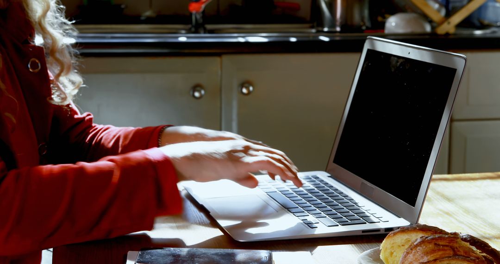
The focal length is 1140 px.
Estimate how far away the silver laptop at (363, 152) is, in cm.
140.5
